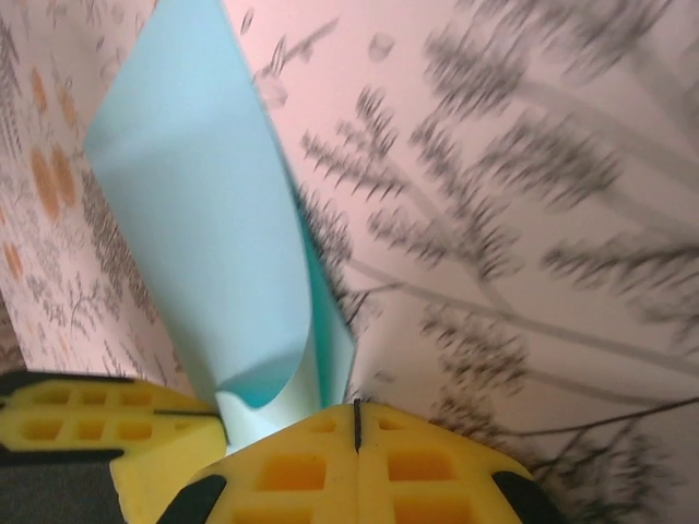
1. Is the distance from the camera to the sheet seen at column 198, row 197 greater than the distance to point column 450, row 129? Return a boolean.
True
2. Depth reading at point column 145, row 64? Answer in centimetres.
About 12.0 centimeters
3. How much larger is the depth of point column 89, row 187 than that of point column 345, row 491? Answer in centimetres.
About 12.4 centimeters
4. quick q: point column 91, row 61 under 30 centimeters from the cam? Return a boolean.
True
5. Estimate, in the real 3D scene, the distance from the sheet seen at column 198, row 197 to point column 89, row 187. Answer in centimetres.
About 9.6 centimeters
